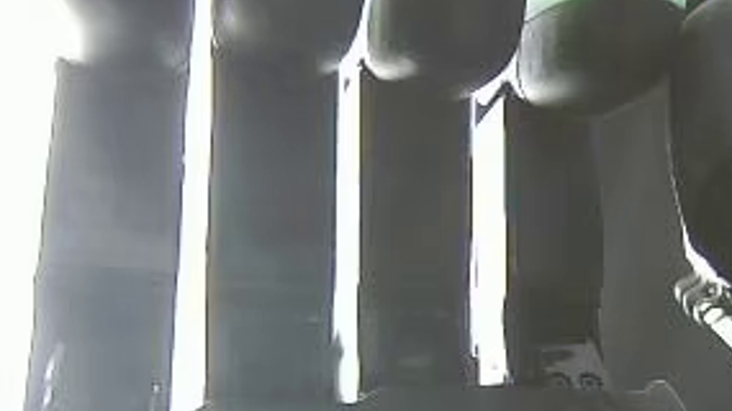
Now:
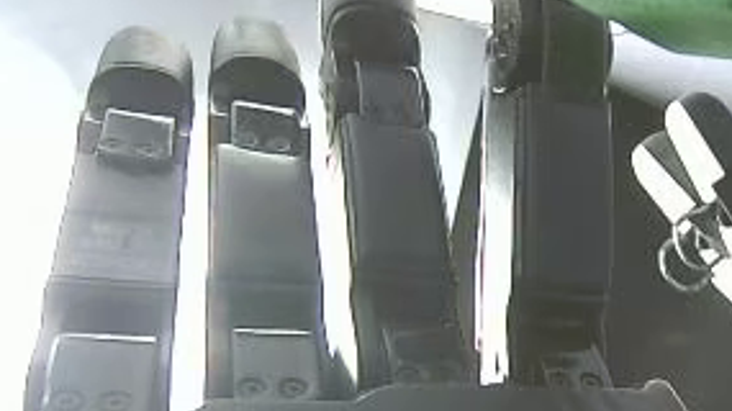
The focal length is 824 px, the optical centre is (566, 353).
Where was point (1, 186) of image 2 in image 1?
out of view
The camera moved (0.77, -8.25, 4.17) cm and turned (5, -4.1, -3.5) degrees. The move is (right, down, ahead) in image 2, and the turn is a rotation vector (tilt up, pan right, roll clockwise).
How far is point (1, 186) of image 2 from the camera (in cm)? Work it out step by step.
Same point in image 1: out of view, so can't triangulate
Estimated depth ~ 36.4 cm
